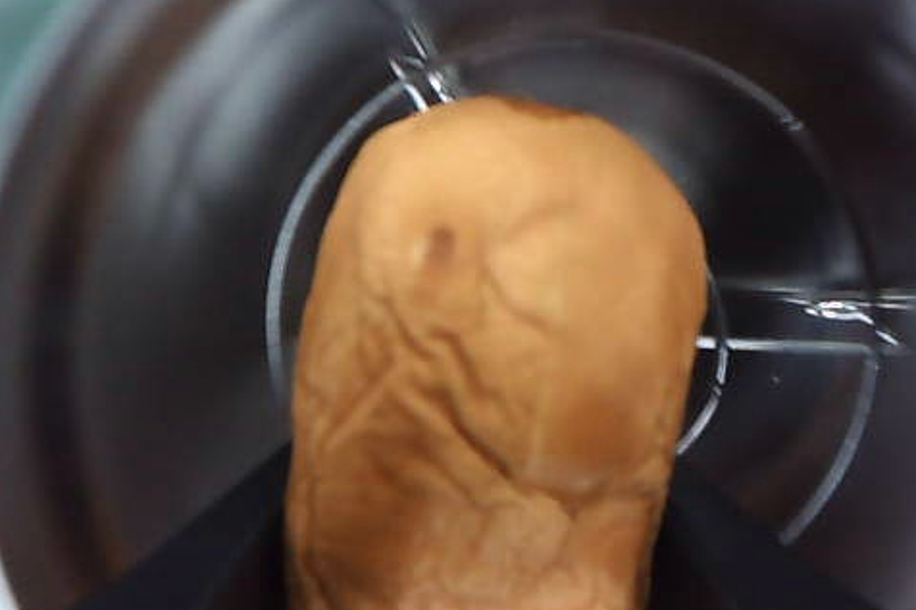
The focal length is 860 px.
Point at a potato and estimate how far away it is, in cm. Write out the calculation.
Pixel: (493, 372)
Opposite edges: (293, 395), (678, 438)
Span in the image = sqrt((678 - 293)^2 + (438 - 395)^2) = 387 px
Real span ≈ 3.9 cm
Depth = focal length * real span / span in the image = 860 * 3.9 / 387 = 8.7 cm
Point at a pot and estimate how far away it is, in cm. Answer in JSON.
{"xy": [120, 176], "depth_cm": 14.5}
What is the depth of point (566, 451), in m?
0.081
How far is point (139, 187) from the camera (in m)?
0.148
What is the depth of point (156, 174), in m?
0.148
